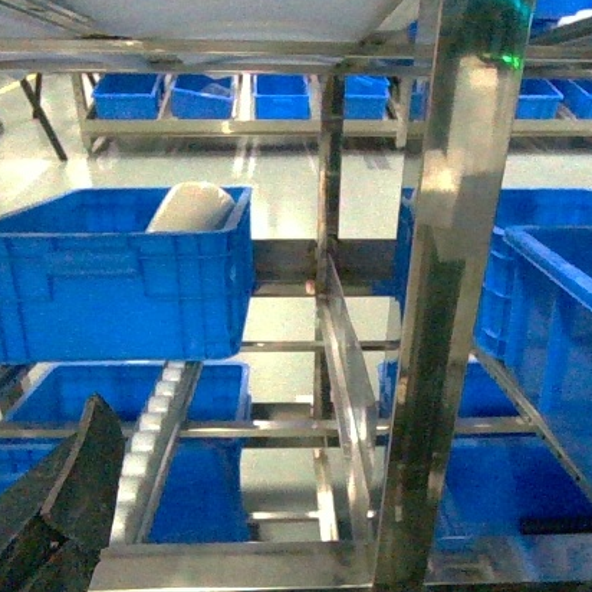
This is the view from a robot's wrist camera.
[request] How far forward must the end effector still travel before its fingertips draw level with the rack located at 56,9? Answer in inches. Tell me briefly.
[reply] Roughly 11.9 in.
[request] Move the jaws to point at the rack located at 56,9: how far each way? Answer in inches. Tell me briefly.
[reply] Shift it 6.2 in to the left and 1.7 in up.
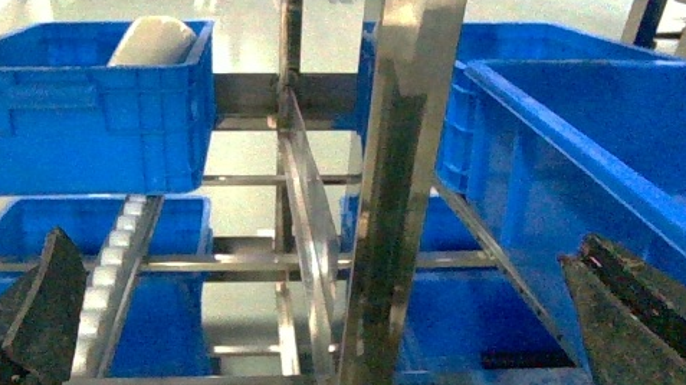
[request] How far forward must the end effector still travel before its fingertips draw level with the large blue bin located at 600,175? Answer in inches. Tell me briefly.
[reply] Roughly 9.8 in.
